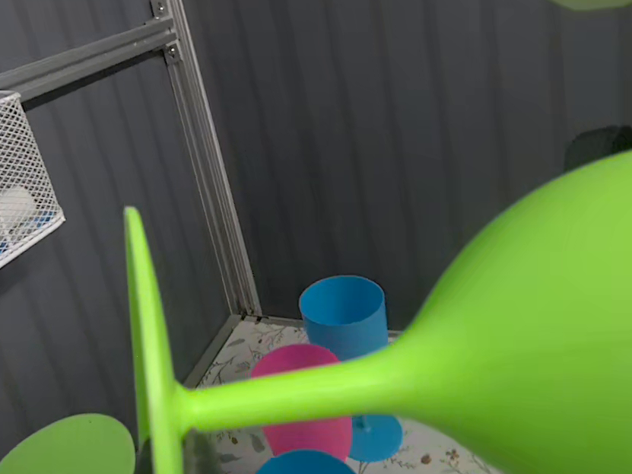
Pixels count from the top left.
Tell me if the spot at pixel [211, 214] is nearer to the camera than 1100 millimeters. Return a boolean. True
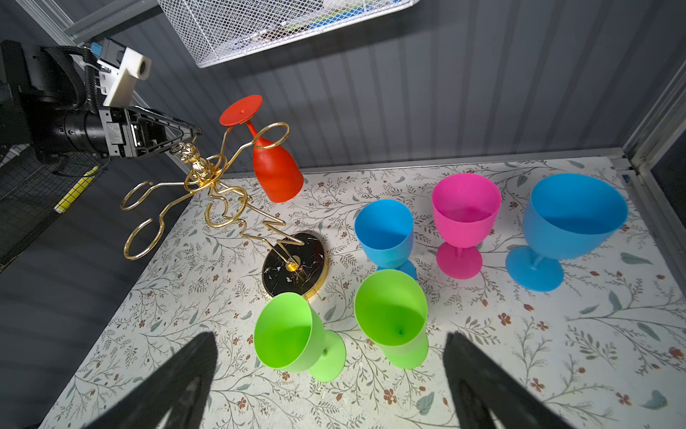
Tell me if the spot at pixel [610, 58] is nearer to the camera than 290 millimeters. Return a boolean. False
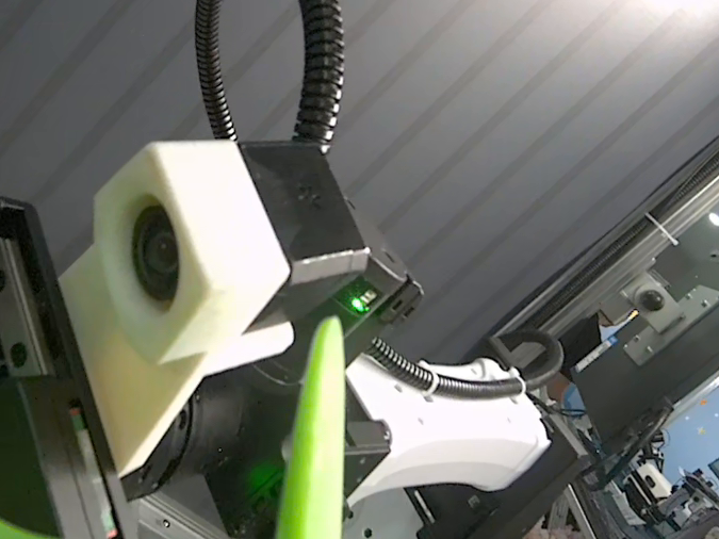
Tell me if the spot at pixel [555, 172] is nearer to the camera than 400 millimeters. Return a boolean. False
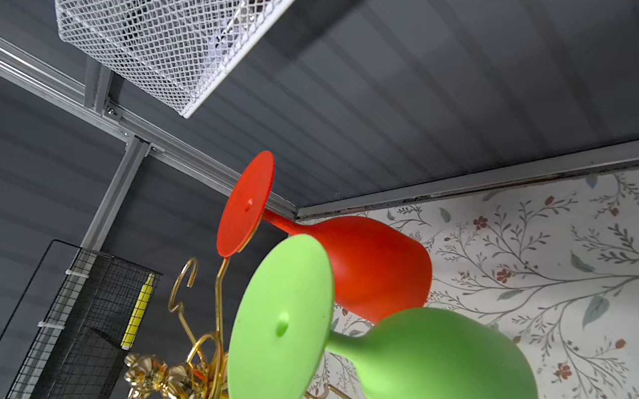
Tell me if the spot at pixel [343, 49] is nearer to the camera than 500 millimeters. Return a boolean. True
